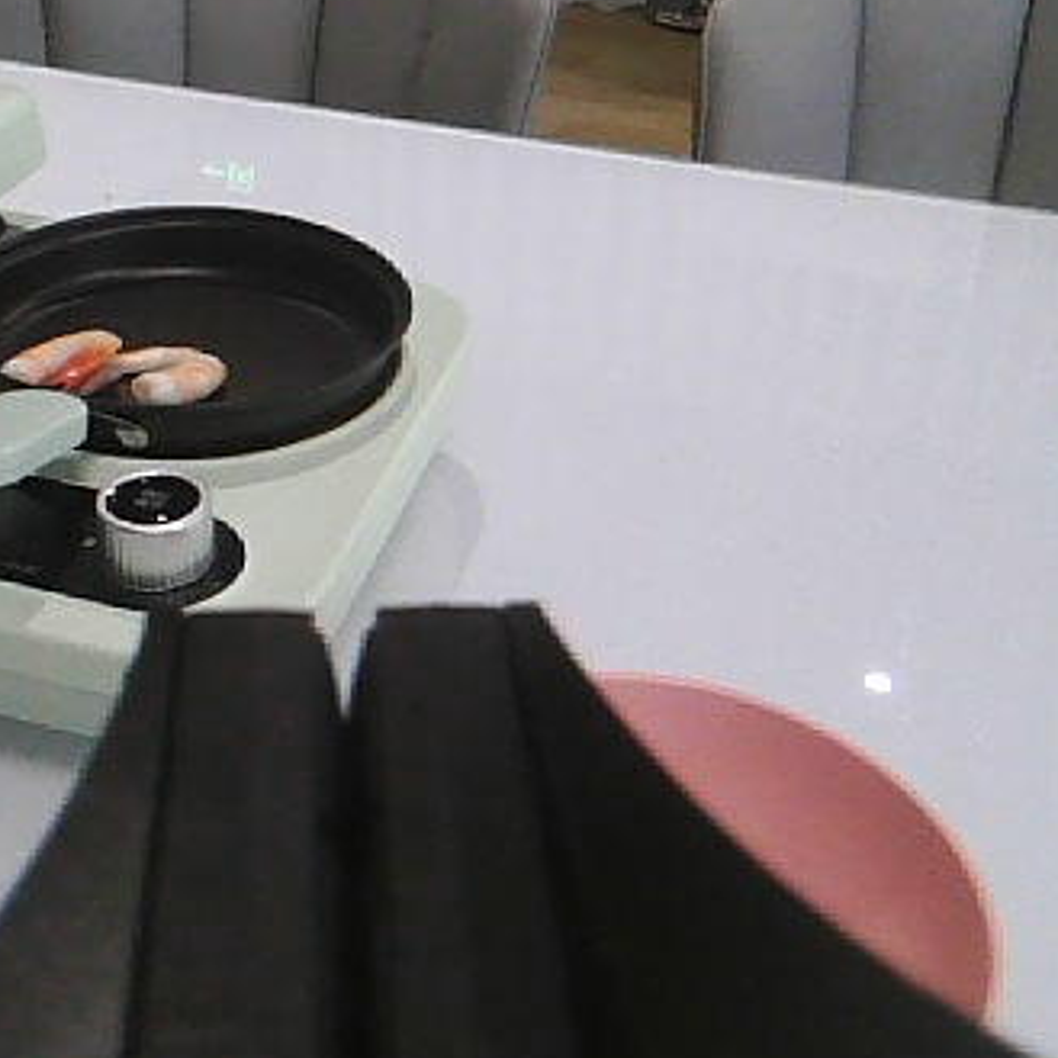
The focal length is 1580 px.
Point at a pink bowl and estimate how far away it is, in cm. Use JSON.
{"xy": [808, 802], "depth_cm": 39.1}
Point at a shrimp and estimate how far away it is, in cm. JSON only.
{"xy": [72, 358], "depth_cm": 51.8}
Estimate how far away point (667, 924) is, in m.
0.074
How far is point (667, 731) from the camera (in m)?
0.403
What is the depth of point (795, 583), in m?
0.549
